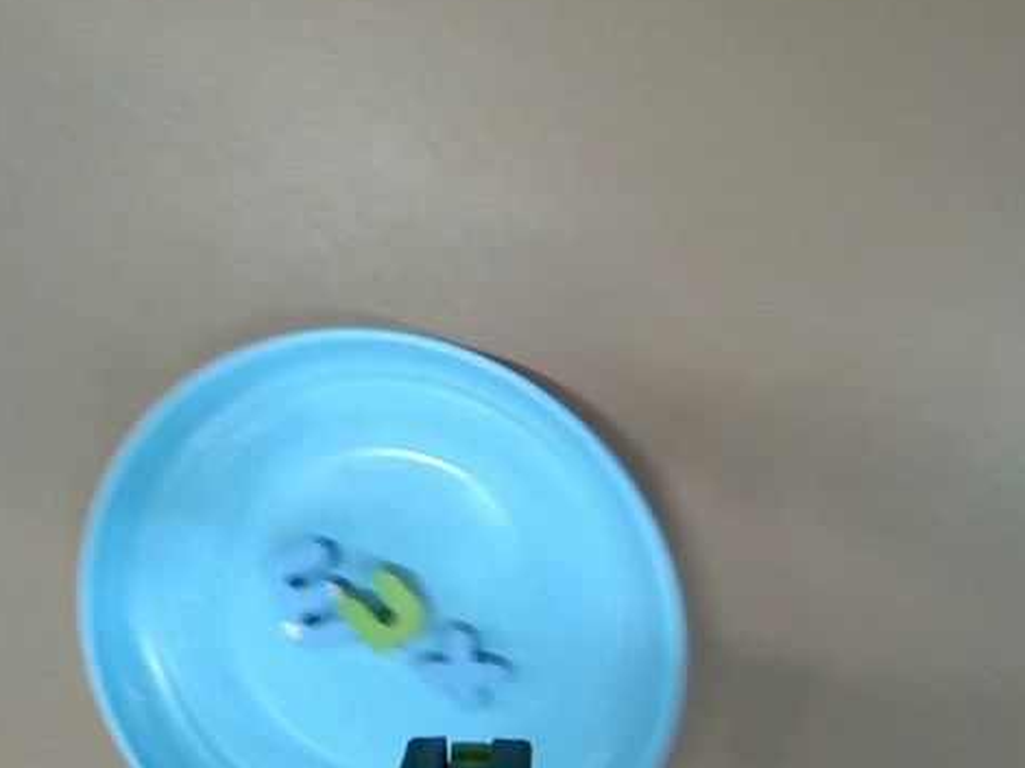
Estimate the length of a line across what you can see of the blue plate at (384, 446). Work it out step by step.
True span ≈ 19.5 cm
Edges: (82, 626), (667, 560)
Span in the image = √((667 − 82)² + (626 − 560)²) = 589 px
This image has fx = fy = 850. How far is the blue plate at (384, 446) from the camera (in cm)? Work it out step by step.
Depth = focal length × true span / span in the image = 850 × 19.5 / 589 = 28.1 cm
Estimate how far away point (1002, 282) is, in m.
0.25
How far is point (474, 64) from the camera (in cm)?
25.4
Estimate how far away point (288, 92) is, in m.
0.26
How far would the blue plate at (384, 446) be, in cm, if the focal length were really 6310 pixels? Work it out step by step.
Depth = focal length × true span / span in the image = 6310 × 19.5 / 589 = 208.9 cm
